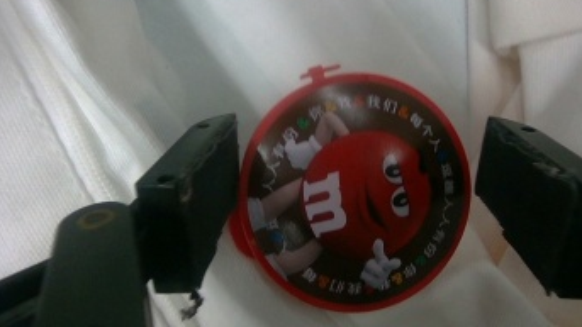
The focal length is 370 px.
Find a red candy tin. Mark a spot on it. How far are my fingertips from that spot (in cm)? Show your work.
Where the fingertips would meet: pixel (350, 144), depth ≈ 11.2 cm
Red candy tin: pixel (353, 192), depth ≈ 9.6 cm
Ahead = object depth - fingertip depth = 9.6 - 11.2 = -1.6 cm
Right of the fingertips ≈ -0.1 cm
Down from the fingertips ≈ 1.1 cm
Straight-line distance = √(ahead² + right² + down²) = √((-1.6)² + (-0.1)² + 1.1²) = 1.9 cm
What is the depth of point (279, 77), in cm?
16.8
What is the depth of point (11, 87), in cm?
9.6
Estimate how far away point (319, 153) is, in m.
0.10
